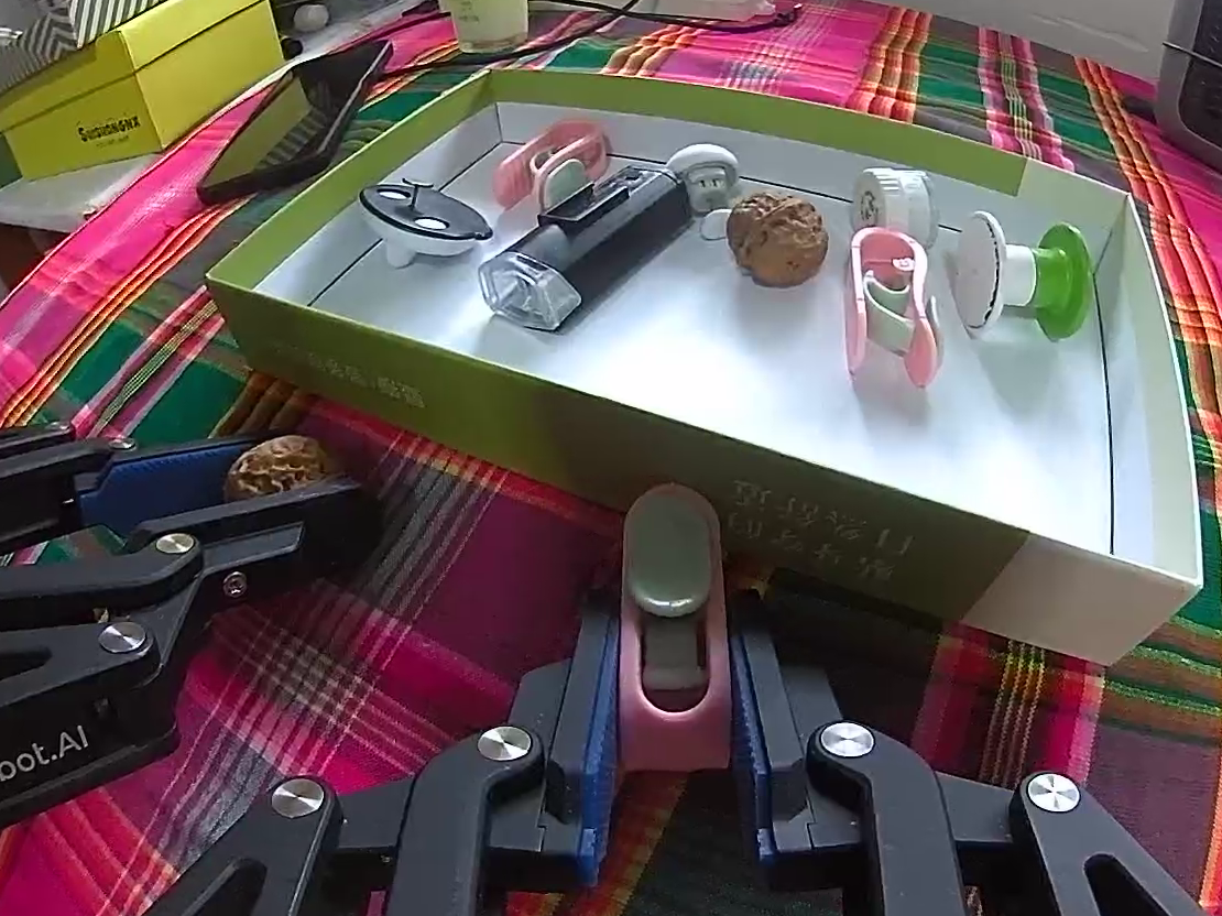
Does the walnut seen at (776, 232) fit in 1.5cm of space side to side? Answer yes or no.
no
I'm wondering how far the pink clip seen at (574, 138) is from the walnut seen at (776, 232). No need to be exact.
10cm
